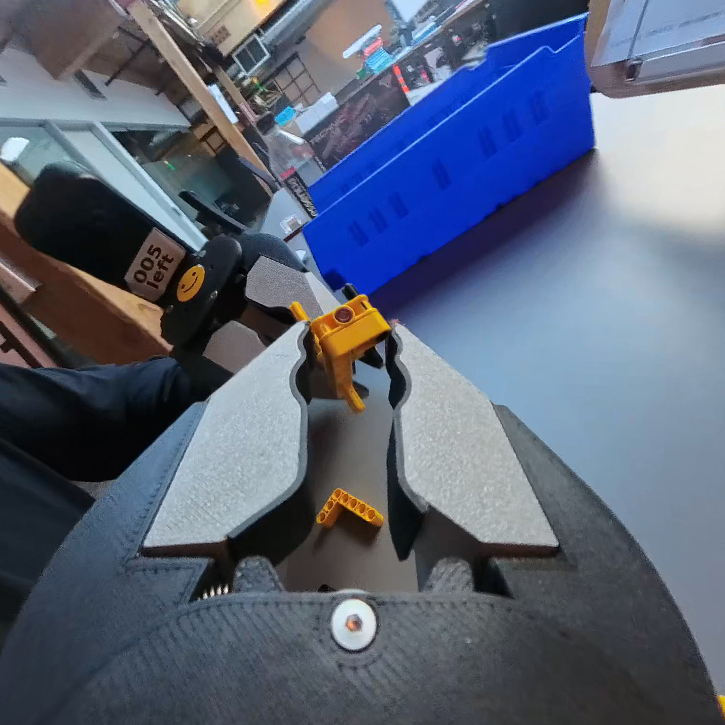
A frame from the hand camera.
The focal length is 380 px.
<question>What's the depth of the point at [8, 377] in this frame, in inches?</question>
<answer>14.3 in or so.</answer>
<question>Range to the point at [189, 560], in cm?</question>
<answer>The camera is 6.1 cm from the point at [189, 560].</answer>
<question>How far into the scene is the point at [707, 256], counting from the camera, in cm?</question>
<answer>About 21.1 cm from the camera.</answer>
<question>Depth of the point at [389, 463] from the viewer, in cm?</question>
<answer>24.2 cm or so.</answer>
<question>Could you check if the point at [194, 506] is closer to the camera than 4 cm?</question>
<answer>No.</answer>
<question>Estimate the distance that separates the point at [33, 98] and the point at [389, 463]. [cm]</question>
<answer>roughly 519.3 cm</answer>
